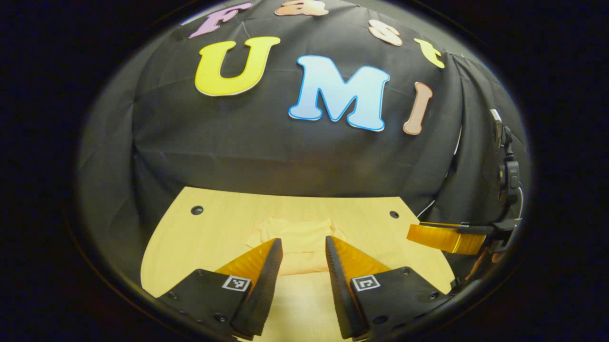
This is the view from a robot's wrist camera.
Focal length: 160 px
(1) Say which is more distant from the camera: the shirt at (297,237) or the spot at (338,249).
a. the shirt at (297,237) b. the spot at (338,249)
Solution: a
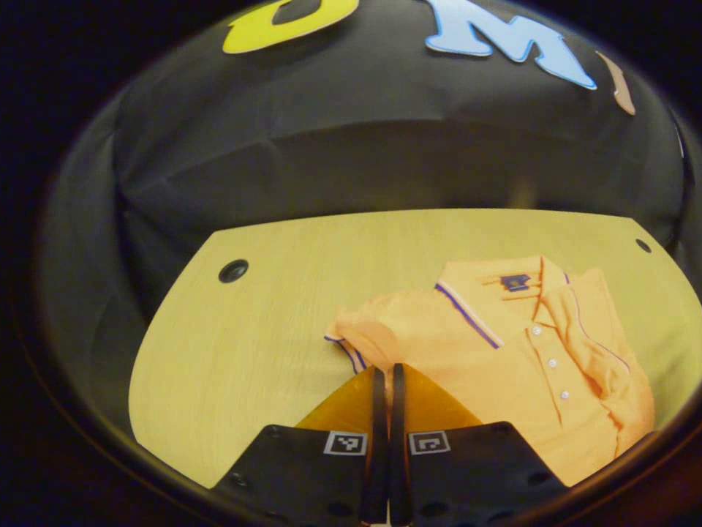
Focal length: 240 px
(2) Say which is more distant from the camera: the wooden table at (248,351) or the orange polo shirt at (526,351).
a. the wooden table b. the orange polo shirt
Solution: a
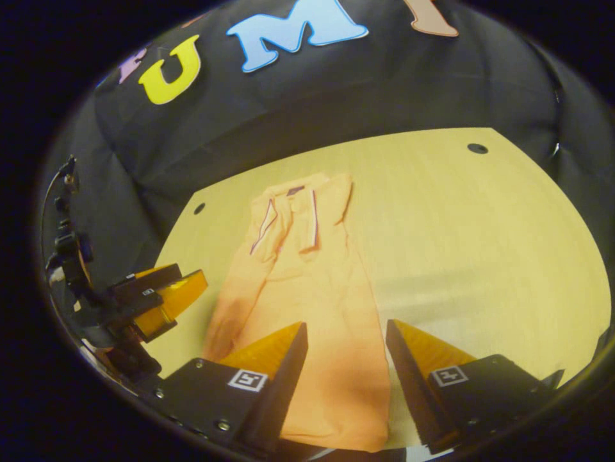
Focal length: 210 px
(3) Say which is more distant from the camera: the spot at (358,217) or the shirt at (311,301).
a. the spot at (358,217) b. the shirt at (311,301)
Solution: a
